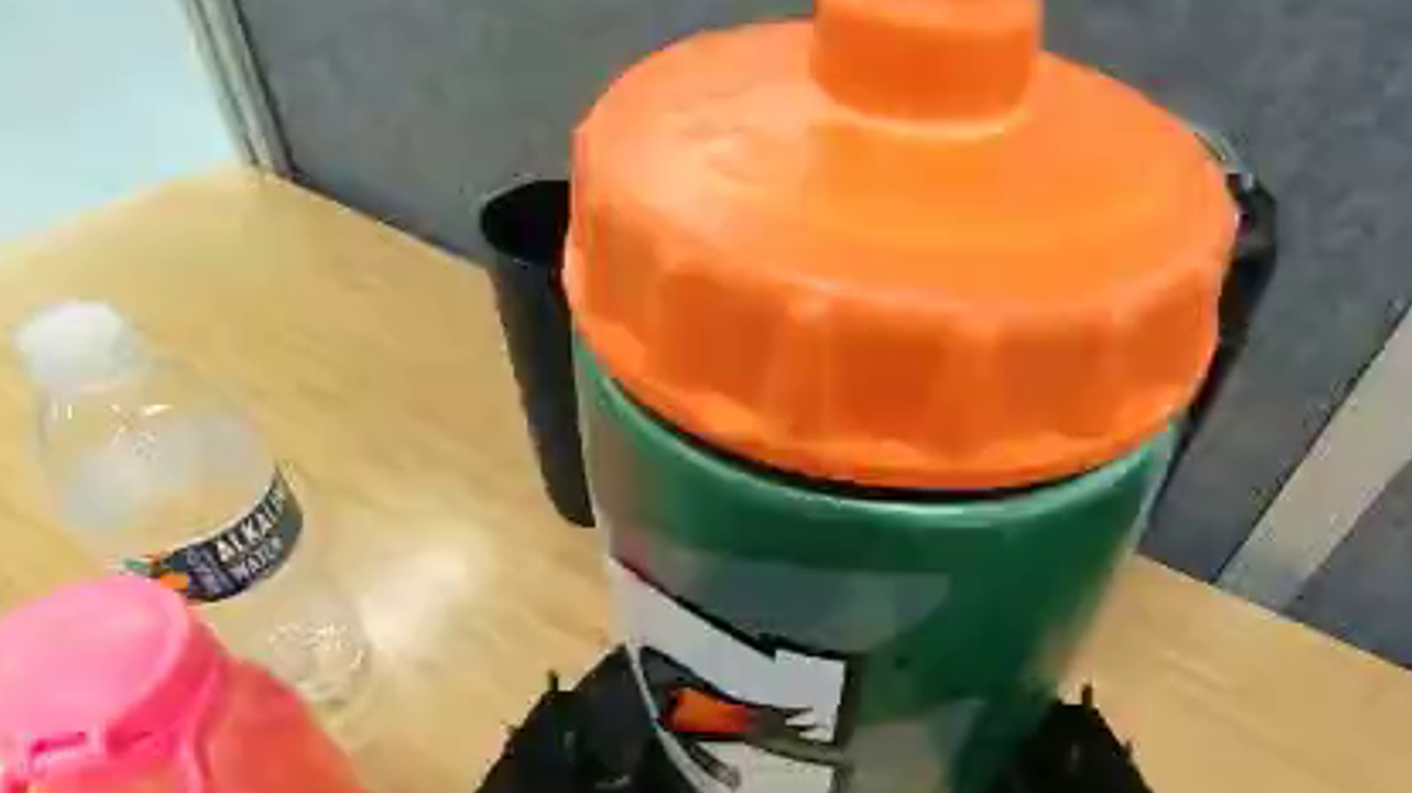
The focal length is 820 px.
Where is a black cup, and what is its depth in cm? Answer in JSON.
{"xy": [525, 222], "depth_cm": 38.7}
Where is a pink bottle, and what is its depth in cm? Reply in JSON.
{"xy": [185, 777], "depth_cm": 20.2}
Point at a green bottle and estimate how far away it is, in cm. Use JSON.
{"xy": [896, 256], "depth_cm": 6.2}
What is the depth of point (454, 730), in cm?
37.3
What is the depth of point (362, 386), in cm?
52.9
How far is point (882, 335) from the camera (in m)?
0.060
